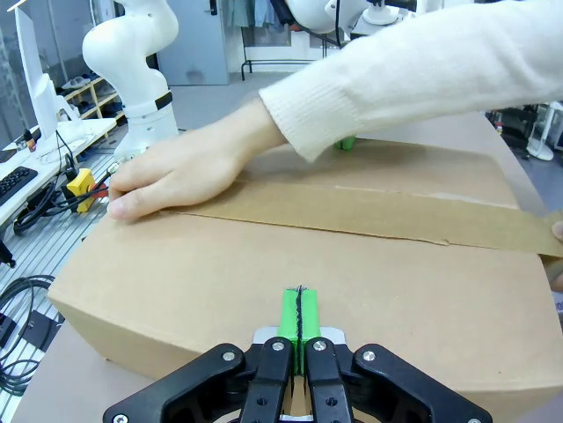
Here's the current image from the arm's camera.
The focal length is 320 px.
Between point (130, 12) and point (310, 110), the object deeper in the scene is point (130, 12).
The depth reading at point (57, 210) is 63 cm.
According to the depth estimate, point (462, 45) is 19 cm from the camera.
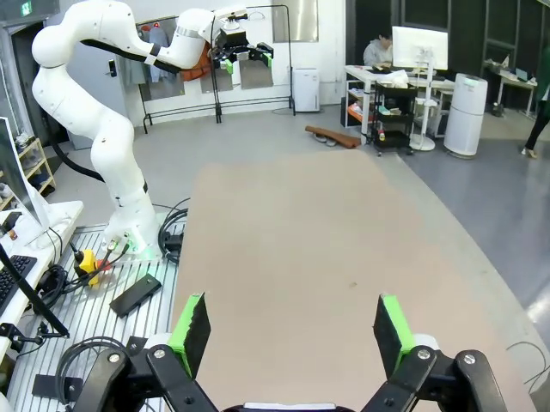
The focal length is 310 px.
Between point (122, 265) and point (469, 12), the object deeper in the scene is point (469, 12).
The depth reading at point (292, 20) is 357 cm.
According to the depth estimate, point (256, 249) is 69 cm from the camera.
